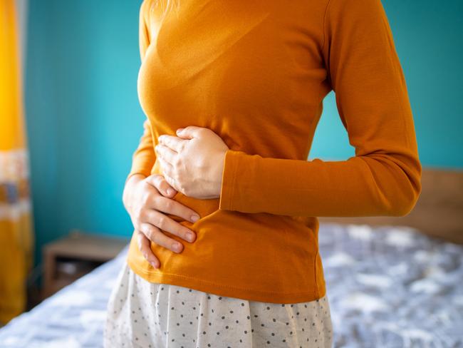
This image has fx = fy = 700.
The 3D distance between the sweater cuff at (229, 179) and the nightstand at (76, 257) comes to 2.07 meters.
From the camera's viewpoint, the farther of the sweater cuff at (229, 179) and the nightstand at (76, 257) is the nightstand.
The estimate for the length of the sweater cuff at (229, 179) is 0.08 meters.
